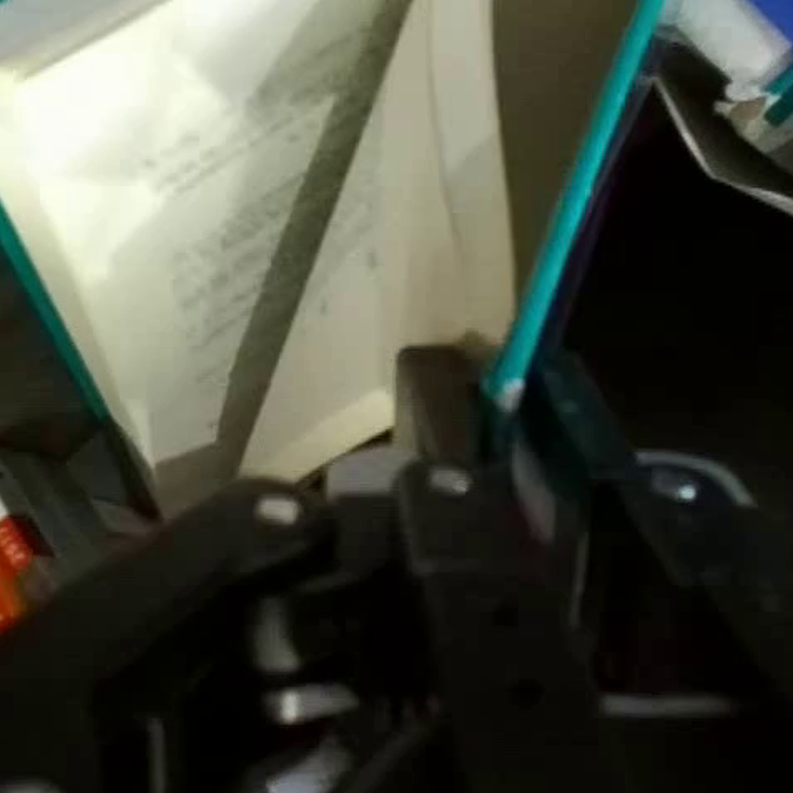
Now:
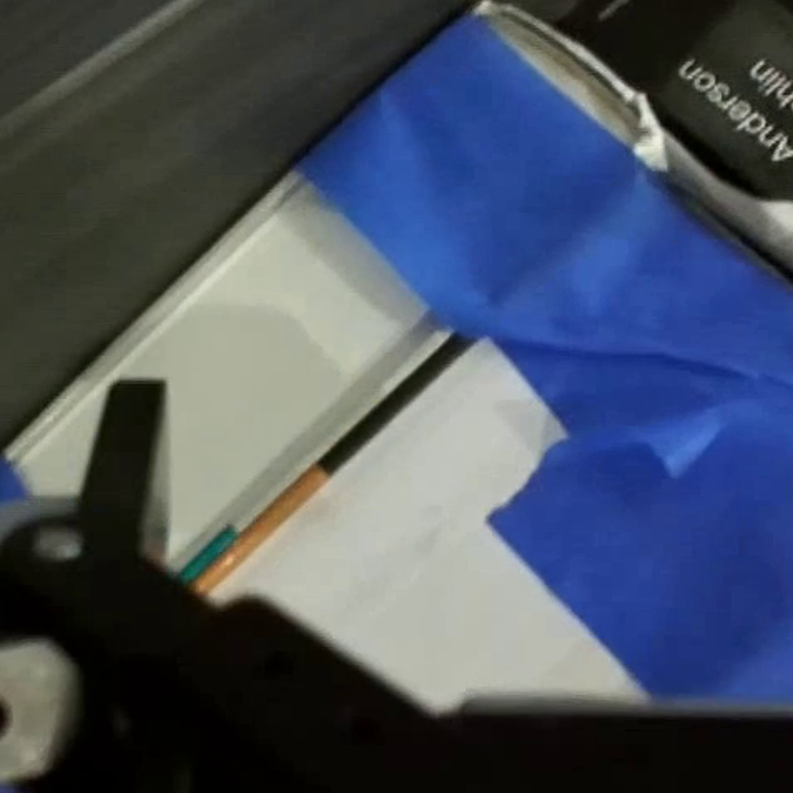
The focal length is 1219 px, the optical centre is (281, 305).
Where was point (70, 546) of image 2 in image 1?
on the gripper
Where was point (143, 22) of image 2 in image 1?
out of view
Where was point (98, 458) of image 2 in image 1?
on the gripper
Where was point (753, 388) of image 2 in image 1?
out of view
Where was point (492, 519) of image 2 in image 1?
out of view
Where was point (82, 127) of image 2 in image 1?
out of view
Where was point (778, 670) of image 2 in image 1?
out of view
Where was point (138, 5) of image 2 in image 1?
out of view
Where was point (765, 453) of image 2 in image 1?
out of view
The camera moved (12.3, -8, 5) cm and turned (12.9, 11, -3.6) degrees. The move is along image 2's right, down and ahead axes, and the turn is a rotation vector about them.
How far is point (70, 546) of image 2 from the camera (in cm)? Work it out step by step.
Same point in image 1: it moves with the camera, so can't triangulate
Estimated depth ~ 11.5 cm
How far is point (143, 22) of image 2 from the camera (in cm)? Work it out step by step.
Same point in image 1: out of view, so can't triangulate
Estimated depth ~ 19.2 cm
